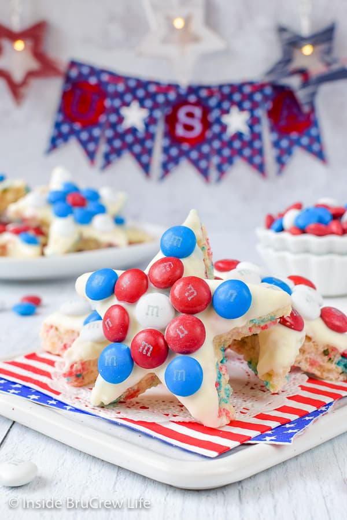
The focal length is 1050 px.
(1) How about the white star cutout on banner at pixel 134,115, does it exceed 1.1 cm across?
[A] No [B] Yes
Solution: [B]
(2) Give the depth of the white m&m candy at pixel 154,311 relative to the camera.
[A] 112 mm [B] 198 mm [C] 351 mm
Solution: [C]
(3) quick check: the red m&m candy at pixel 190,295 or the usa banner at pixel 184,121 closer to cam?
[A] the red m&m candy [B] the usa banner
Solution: [A]
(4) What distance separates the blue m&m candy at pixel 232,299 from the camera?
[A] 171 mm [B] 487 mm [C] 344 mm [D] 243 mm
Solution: [C]
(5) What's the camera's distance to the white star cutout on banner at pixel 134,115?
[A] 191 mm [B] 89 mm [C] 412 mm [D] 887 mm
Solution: [D]
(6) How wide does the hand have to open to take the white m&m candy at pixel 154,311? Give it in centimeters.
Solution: 1.3 cm
